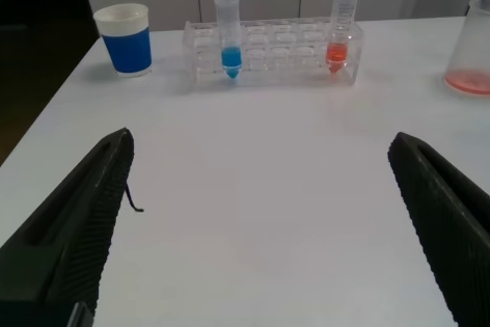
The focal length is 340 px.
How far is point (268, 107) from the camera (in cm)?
44.0
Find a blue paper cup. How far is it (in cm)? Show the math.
Location: (121, 19)
Opposite edges: (120, 5), (125, 76)
Span in pixels = sqrt((125 - 120)^2 + (76 - 5)^2) = 71 px
True span: about 10.7 cm
Distance = focal length * true span / span in pixels = 340 * 10.7 / 71 = 51.2 cm
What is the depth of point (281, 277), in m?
0.263
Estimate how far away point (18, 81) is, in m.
2.217
